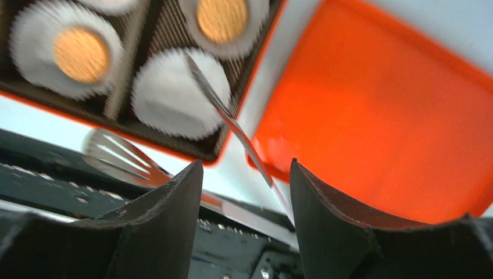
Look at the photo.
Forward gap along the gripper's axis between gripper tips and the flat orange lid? 13 centimetres.
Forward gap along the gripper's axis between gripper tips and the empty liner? 12 centimetres.
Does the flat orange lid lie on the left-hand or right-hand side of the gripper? Right.
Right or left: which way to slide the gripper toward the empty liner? Left.
